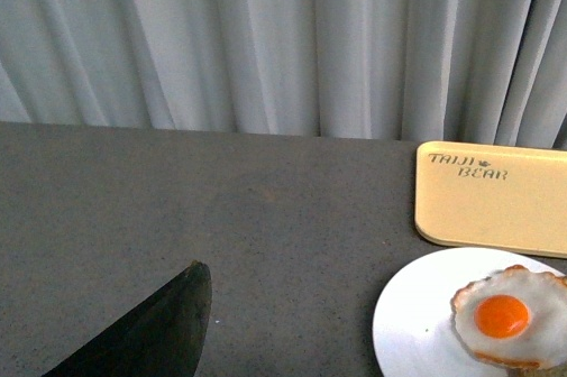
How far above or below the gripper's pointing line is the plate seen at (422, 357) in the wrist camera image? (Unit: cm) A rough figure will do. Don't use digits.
down by twenty-three centimetres

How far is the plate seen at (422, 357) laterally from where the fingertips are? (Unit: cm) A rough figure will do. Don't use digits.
right by five centimetres

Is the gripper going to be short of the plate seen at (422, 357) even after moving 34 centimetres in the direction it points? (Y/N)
N

